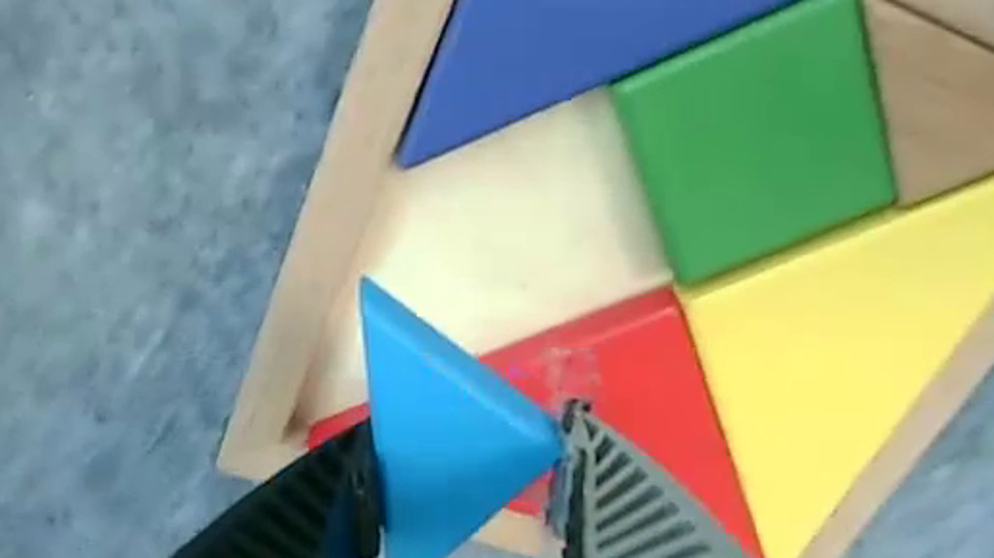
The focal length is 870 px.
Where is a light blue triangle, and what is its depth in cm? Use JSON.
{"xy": [442, 431], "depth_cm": 11.5}
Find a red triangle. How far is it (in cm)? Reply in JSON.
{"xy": [649, 404], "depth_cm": 15.1}
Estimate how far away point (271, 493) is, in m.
0.11
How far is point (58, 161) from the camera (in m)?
0.14
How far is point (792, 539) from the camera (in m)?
0.17
